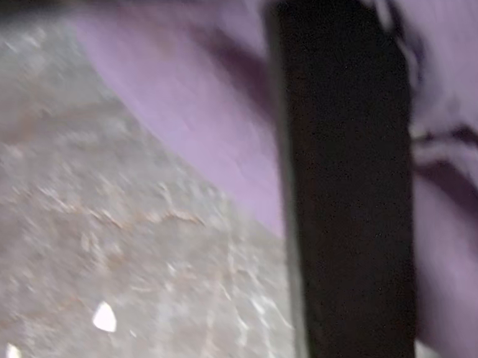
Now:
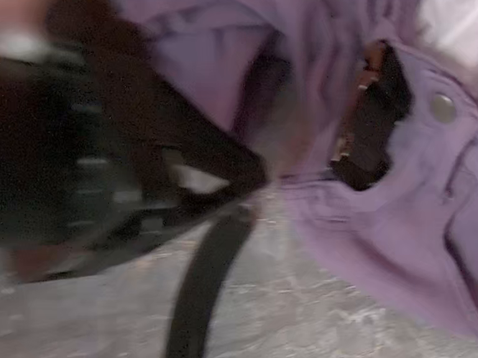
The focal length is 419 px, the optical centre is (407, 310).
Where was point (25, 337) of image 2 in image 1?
out of view
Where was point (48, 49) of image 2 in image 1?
moved
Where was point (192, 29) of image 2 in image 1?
out of view
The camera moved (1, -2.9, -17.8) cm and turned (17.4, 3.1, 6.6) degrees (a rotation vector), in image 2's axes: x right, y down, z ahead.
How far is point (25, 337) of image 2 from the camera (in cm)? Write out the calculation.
Same point in image 1: out of view, so can't triangulate
Depth by eye ≈ 39.0 cm
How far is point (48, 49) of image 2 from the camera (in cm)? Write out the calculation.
Same point in image 1: it moved, so can't triangulate
Depth by eye ≈ 14.4 cm
